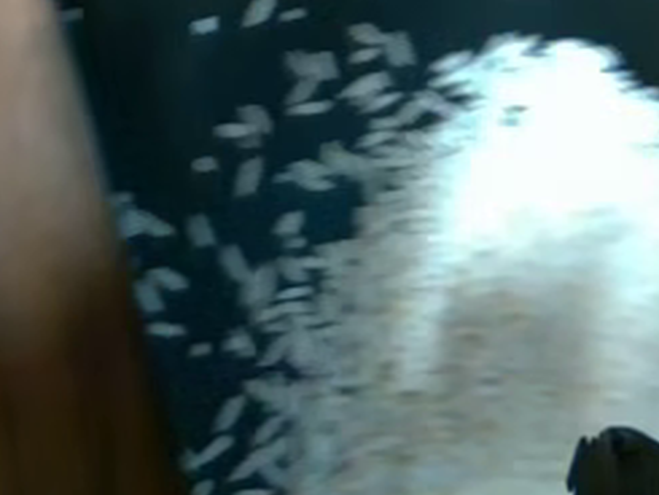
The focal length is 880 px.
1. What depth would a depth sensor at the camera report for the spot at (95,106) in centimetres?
14.0 centimetres
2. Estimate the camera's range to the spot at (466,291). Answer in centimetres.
17.7 centimetres
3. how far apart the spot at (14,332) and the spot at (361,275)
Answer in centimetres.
6.4 centimetres
